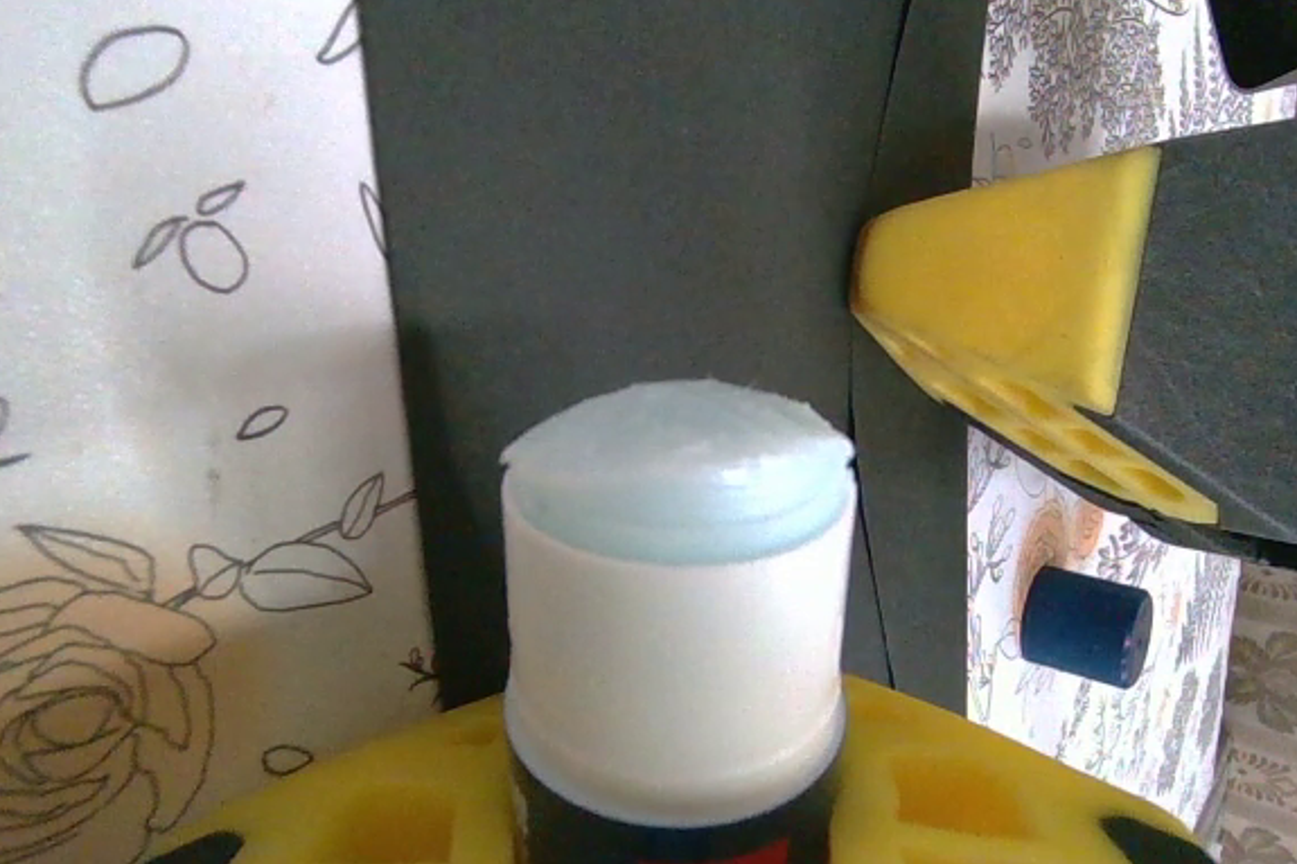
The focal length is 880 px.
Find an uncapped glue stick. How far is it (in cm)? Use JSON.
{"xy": [677, 610], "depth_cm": 5.2}
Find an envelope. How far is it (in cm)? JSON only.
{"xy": [643, 159], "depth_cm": 9.9}
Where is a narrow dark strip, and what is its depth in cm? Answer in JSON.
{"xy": [928, 89], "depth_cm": 14.5}
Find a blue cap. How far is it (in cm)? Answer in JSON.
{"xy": [1088, 628], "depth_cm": 21.3}
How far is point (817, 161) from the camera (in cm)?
12.5
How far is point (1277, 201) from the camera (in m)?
0.111
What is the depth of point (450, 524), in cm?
8.6
